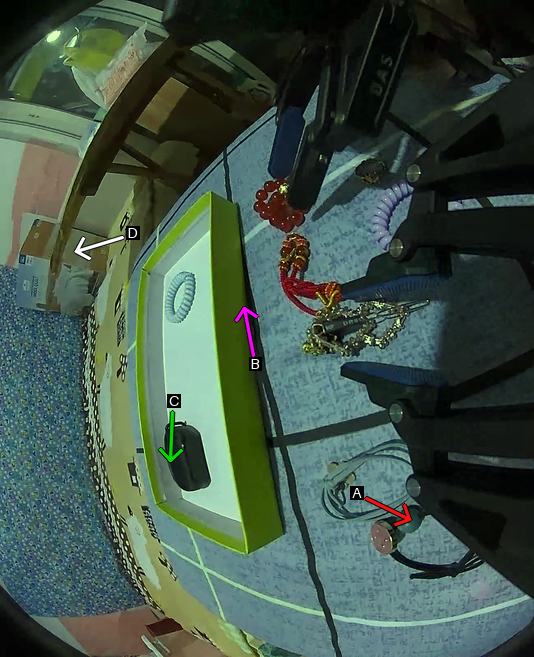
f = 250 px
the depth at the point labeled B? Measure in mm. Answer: Roughly 175 mm.
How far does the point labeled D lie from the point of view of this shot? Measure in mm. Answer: Around 905 mm.
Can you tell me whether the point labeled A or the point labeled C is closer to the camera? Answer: Pretty sure it's the point labeled A.
